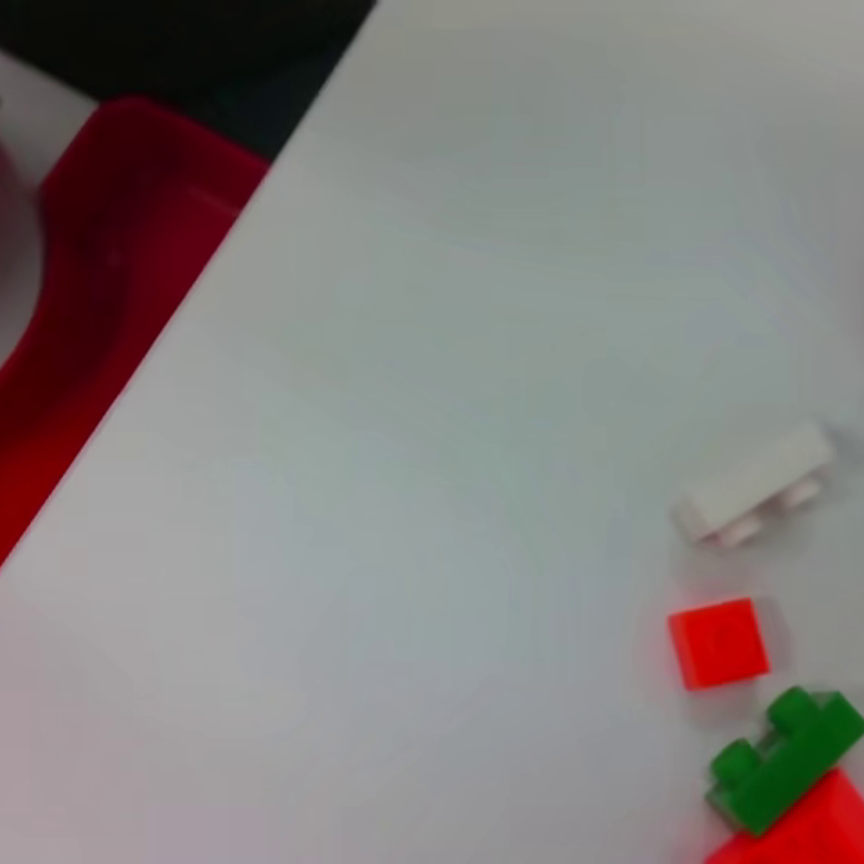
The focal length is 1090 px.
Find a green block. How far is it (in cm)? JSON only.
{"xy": [762, 778], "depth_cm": 21.0}
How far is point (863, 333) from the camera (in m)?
0.25
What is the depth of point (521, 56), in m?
0.26
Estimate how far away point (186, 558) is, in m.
0.23
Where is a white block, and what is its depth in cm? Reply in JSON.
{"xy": [726, 508], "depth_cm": 22.1}
